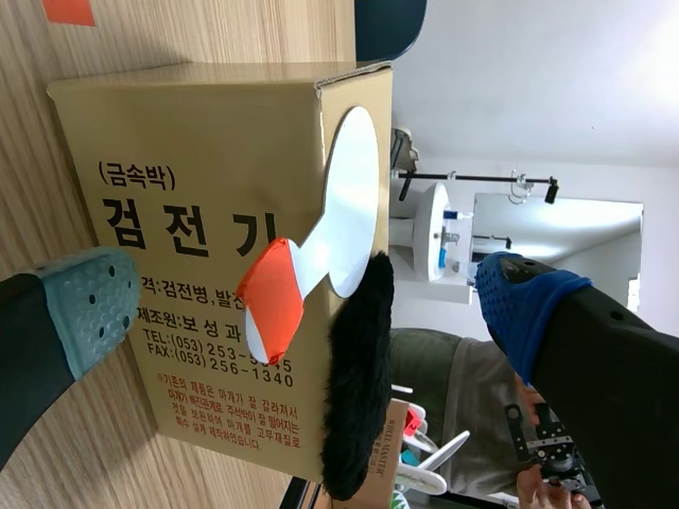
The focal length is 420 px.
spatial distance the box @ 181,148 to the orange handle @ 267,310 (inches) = 2.7
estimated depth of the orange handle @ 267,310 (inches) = 3.8
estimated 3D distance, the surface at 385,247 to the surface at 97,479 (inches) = 6.8
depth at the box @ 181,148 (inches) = 5.3
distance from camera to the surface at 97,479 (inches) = 7.2
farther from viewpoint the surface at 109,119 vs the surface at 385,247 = surface at 385,247
